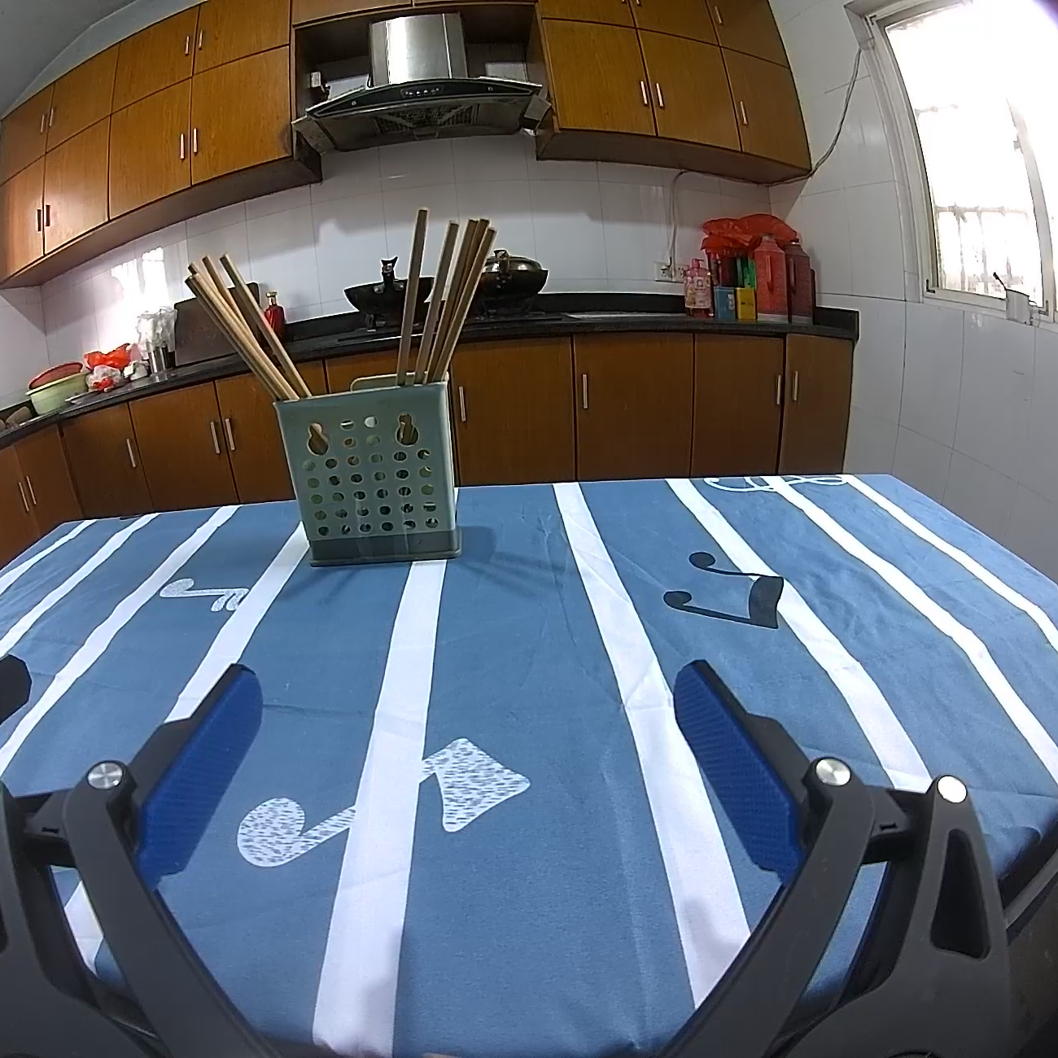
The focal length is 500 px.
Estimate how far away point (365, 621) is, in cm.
33.4
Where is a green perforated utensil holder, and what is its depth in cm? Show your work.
Location: (369, 453)
Edges: (291, 478), (452, 463)
Span in pixels = sqrt((452 - 291)^2 + (478 - 463)^2) = 162 px
Real span: about 12.9 cm
Depth = focal length * real span / span in pixels = 500 * 12.9 / 162 = 39.8 cm
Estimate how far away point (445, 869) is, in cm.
16.7
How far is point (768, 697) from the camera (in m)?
0.23
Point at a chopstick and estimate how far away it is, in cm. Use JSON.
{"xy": [423, 351], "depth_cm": 33.0}
